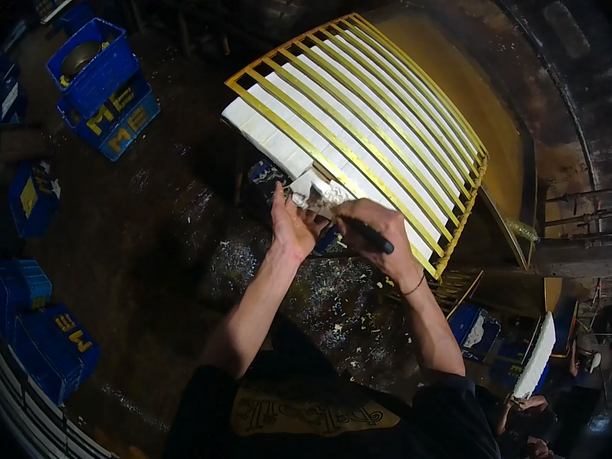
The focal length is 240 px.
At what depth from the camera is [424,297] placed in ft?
0.976

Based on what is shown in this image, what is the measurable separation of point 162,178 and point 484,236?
1.762m

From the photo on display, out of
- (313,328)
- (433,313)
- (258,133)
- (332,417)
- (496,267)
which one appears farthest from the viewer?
(313,328)

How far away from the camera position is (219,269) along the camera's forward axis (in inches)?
48.80

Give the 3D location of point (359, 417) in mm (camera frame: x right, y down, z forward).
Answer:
(66, 236, 221)

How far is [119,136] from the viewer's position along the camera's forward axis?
96.8 centimetres

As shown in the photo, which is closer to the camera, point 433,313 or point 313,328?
point 433,313

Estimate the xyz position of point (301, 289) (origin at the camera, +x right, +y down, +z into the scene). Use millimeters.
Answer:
(-25, 360, 1380)

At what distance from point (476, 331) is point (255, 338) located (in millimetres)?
1788

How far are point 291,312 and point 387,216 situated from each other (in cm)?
116.9

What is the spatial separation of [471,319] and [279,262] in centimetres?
164.0

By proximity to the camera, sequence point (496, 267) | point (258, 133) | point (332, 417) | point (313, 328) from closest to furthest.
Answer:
point (332, 417)
point (258, 133)
point (496, 267)
point (313, 328)

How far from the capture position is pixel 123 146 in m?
1.075

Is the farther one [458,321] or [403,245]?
[458,321]

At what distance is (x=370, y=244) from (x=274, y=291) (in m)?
0.161

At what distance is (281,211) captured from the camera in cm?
37.9

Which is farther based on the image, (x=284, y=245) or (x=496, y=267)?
(x=496, y=267)

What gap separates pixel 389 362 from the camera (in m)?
1.448

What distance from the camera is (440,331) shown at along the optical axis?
0.293 m

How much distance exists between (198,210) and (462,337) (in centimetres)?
186.8

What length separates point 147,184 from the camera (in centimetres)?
114.2

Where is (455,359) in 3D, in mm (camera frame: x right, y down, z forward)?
(238, 208, 278)

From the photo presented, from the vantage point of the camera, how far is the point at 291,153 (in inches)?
15.57
